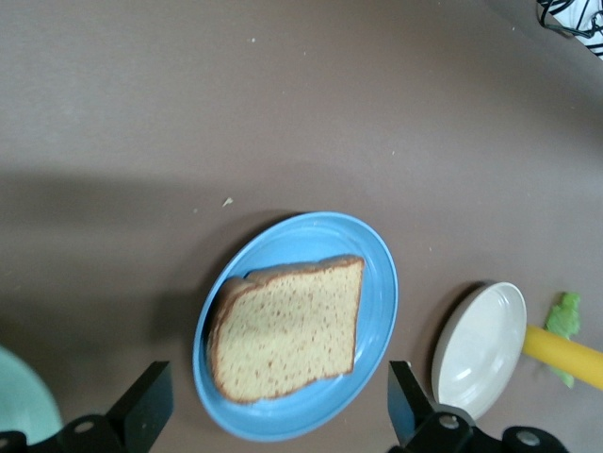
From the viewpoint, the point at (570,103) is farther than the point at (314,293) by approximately 22.4cm.
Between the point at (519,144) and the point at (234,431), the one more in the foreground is the point at (234,431).
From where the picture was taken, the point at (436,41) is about 35.7cm away.
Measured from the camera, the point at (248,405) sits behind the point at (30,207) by 10.1cm.
